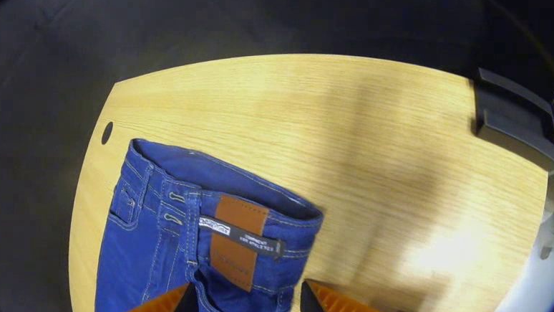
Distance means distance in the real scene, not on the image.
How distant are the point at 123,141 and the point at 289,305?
36.4cm

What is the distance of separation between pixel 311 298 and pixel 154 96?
36.1cm

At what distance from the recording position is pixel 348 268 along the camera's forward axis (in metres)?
0.131

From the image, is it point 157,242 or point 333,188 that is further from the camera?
point 157,242

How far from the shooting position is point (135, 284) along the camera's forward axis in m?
0.203

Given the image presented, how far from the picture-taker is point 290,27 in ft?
1.881

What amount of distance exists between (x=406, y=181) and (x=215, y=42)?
60.5 centimetres

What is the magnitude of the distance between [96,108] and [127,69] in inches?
5.55

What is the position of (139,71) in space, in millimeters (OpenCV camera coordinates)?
(-347, -275, 496)

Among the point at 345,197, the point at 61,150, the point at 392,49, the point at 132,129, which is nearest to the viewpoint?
the point at 345,197

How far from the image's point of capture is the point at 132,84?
1.289 feet

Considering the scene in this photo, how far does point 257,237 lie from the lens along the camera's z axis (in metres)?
0.136

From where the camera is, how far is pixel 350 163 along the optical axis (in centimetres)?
15.4

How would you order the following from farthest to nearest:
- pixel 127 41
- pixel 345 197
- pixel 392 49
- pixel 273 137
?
pixel 392 49 > pixel 127 41 > pixel 273 137 > pixel 345 197

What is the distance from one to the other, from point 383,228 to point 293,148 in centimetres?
9.3

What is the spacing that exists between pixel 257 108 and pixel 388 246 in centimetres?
16.6

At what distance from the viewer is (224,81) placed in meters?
0.243

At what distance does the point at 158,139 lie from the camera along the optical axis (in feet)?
0.879

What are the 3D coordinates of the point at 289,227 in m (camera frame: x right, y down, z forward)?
(0.008, 0.049, 0.133)

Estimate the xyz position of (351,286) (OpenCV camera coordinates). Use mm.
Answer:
(54, 95, 125)

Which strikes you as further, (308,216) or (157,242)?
(157,242)

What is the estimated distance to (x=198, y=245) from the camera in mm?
162

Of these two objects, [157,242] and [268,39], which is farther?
[268,39]
